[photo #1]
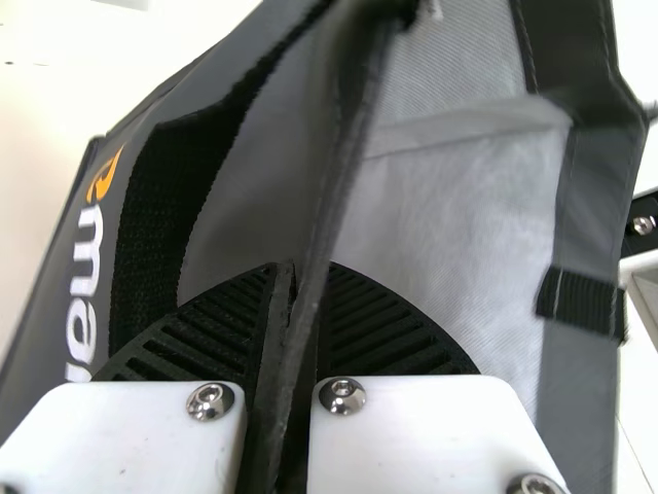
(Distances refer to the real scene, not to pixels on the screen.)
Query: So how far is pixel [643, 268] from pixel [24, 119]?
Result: About 29.1 in.
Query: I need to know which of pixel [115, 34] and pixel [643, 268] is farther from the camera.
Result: Pixel [115, 34].
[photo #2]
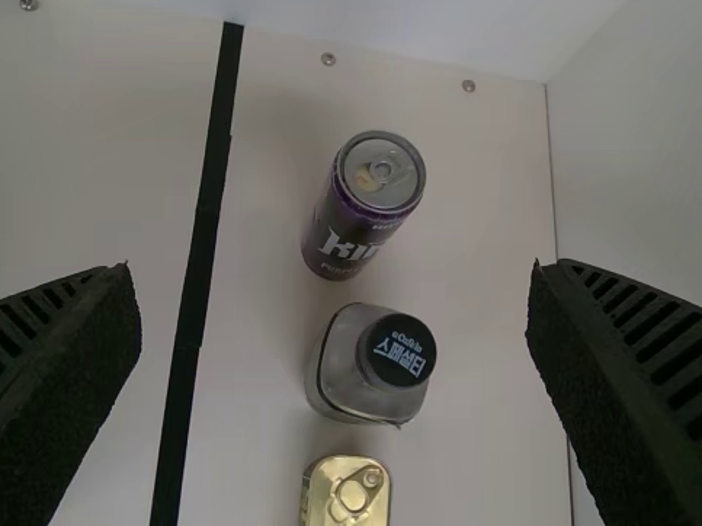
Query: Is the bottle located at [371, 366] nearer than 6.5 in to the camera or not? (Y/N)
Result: N.
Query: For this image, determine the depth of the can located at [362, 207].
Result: About 13.0 in.
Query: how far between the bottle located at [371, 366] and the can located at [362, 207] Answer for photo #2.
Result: About 3.7 in.
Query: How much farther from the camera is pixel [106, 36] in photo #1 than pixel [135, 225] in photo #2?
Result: 6.4 in.
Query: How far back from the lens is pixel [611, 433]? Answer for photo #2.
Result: About 2.9 in.
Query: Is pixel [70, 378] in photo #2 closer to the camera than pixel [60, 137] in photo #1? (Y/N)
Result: Y.
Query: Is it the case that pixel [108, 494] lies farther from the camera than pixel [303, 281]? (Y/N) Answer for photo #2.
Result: N.
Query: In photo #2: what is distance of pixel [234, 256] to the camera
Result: About 18.0 in.
